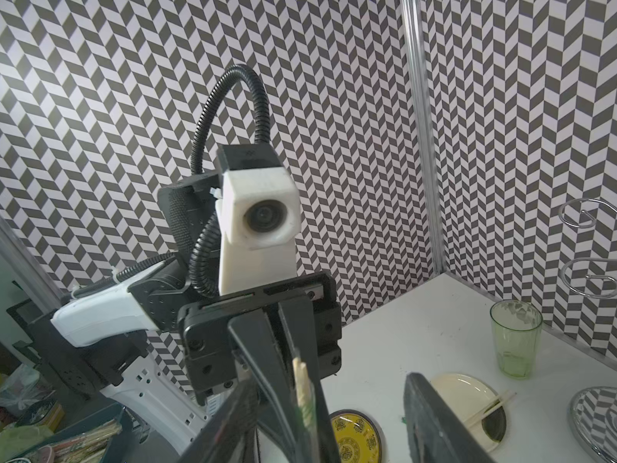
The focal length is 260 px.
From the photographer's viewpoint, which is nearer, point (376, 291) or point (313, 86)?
point (313, 86)

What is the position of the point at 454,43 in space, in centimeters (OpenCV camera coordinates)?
(31.9, -38.2, 57.1)

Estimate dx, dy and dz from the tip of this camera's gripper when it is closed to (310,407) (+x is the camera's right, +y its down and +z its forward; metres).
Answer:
(-0.003, 0.014, 0.011)

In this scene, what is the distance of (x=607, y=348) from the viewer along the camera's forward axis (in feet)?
1.55

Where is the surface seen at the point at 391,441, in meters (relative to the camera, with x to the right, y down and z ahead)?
(0.163, 0.385, 0.487)

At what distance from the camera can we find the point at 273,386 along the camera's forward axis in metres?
0.11

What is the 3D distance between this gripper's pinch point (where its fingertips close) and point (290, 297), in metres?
0.07

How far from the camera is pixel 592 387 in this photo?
0.46 metres

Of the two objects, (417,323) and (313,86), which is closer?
(313,86)

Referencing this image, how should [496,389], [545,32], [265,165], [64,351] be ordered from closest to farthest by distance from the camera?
[265,165], [64,351], [545,32], [496,389]

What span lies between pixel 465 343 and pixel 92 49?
0.99 metres

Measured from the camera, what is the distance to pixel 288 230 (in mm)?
133

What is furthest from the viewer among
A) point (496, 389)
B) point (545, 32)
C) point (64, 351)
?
point (496, 389)

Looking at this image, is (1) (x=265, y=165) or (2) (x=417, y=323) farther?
(2) (x=417, y=323)

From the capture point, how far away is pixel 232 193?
0.379 ft

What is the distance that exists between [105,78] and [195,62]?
6.74 inches

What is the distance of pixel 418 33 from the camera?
0.64 m

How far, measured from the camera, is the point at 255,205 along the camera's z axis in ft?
0.41

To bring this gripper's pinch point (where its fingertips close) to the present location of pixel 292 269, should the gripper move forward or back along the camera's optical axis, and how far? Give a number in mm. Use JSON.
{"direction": "forward", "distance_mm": 76}

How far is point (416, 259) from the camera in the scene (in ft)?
2.83

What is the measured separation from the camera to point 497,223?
0.62 meters

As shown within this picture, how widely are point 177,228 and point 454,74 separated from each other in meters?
0.68

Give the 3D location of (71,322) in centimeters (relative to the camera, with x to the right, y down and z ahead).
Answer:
(-28.9, 10.4, 31.8)

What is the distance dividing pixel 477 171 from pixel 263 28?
1.887ft

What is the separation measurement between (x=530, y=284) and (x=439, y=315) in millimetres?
229

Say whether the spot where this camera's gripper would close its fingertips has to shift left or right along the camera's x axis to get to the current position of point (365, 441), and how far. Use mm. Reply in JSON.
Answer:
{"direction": "right", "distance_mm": 108}

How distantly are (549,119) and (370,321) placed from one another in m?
0.61
